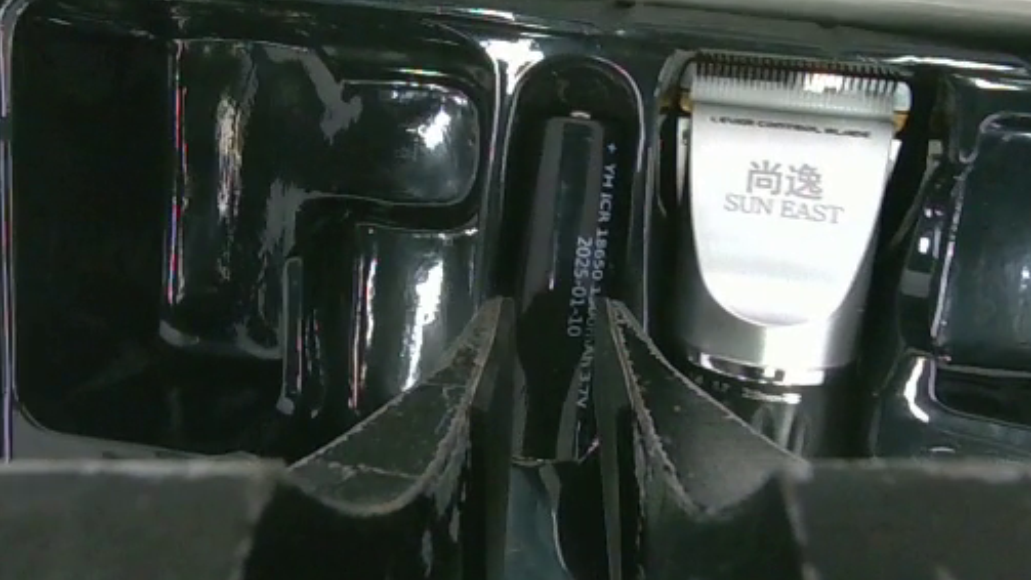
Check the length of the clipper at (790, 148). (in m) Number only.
0.062
